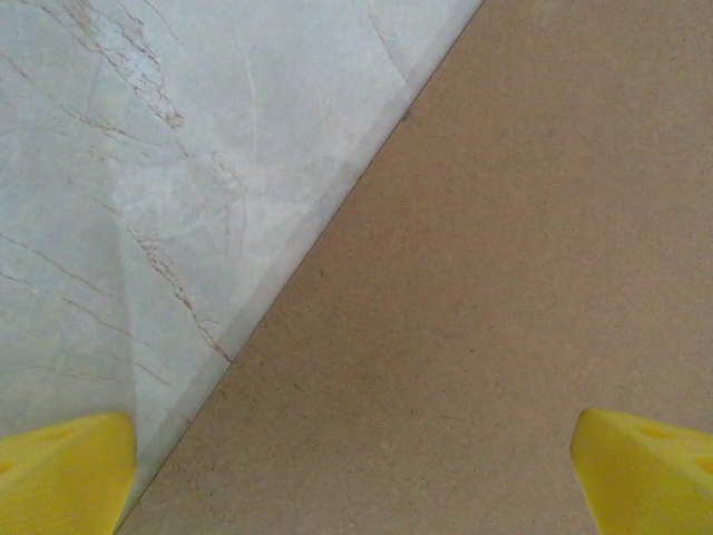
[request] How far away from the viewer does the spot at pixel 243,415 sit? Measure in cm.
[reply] About 9.7 cm
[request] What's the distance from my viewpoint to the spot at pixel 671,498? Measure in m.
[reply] About 0.067 m
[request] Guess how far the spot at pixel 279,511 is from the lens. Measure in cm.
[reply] About 9.8 cm
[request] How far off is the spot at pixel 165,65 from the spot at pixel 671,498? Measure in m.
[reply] About 0.121 m
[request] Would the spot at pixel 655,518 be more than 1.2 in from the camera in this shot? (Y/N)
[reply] Y
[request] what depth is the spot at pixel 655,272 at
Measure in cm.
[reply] About 14.9 cm
